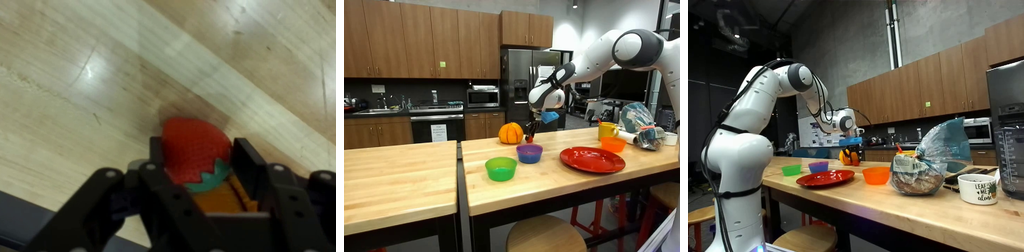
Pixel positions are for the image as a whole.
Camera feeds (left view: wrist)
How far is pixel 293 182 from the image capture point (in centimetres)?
11.5

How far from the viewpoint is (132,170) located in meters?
0.13

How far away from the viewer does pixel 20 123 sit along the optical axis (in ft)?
0.58

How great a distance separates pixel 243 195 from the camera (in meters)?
0.17

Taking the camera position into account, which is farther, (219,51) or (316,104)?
(316,104)

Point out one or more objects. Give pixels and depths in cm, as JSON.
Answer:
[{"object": "red strawberry", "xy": [191, 147], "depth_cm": 15.1}]

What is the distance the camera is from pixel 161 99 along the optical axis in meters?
0.17

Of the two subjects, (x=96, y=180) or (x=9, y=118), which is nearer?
(x=96, y=180)

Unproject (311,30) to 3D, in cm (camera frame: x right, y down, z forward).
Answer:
(8.1, -5.4, 15.1)

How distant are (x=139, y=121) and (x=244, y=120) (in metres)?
0.07

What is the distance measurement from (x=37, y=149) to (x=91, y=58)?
0.09 metres

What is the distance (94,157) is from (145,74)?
83 millimetres

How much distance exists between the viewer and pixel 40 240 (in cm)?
7.8

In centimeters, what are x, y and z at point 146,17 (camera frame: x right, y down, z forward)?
(-1.2, -6.1, 14.2)

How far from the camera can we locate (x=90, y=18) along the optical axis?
0.14 meters

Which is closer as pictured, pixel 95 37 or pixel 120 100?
pixel 95 37

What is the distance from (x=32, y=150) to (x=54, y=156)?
0.056 ft

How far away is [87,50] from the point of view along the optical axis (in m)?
0.15
